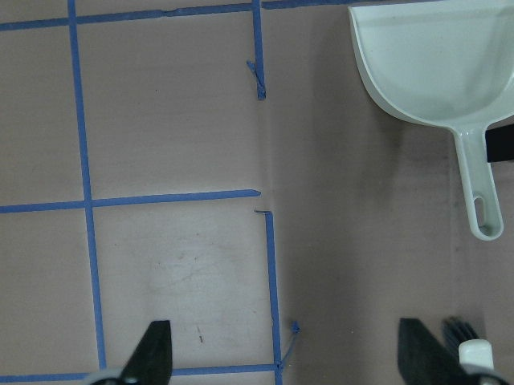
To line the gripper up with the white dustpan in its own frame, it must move 19 cm up.
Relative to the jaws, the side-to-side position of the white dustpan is 21 cm to the right.
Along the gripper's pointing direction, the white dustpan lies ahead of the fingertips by 34 cm.
